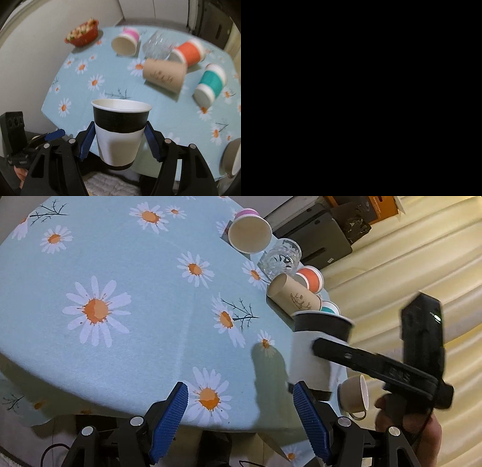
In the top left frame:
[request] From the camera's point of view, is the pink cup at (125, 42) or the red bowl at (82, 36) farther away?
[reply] I'd go with the red bowl.
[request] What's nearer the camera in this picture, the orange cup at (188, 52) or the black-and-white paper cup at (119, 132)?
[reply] That would be the black-and-white paper cup.
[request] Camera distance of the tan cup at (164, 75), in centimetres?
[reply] Approximately 15.5 centimetres.
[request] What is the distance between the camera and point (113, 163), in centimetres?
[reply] The depth is 9.7 centimetres.
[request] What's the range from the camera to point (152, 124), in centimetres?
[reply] That's 18.1 centimetres.
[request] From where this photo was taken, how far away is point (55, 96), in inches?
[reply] Roughly 11.8 inches from the viewpoint.
